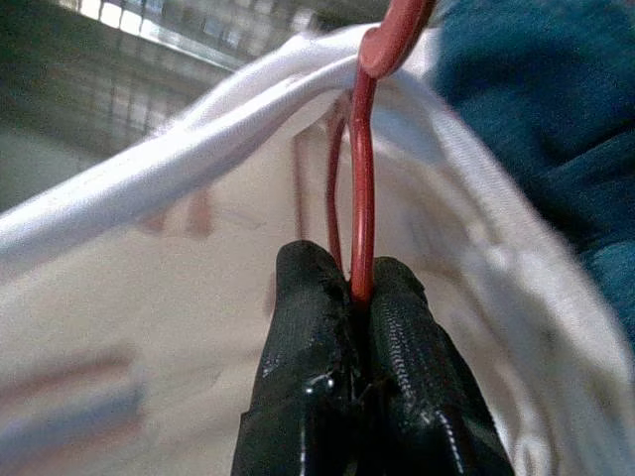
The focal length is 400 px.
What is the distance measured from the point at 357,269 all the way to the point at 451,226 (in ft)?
0.21

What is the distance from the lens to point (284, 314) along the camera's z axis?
6.7cm

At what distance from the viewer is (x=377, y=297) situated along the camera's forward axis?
0.07 metres

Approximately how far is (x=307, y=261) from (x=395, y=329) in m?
0.02

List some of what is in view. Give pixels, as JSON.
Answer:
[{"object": "red hanger", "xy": [363, 197]}]

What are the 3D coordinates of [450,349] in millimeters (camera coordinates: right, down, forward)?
(22, 19, 69)

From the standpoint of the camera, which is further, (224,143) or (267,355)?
(224,143)

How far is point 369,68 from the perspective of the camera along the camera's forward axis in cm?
8.0

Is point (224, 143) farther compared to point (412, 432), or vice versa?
point (224, 143)

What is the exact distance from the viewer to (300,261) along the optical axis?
0.08 meters

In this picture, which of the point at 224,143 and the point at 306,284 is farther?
the point at 224,143

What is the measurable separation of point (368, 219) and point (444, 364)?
3.0cm

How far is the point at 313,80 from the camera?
0.10m

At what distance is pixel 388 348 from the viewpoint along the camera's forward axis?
0.241ft

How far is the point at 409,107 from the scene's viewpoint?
10.8cm

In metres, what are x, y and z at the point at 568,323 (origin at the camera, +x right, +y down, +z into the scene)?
(0.067, 0.024, 0.109)

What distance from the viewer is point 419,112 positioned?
106 mm
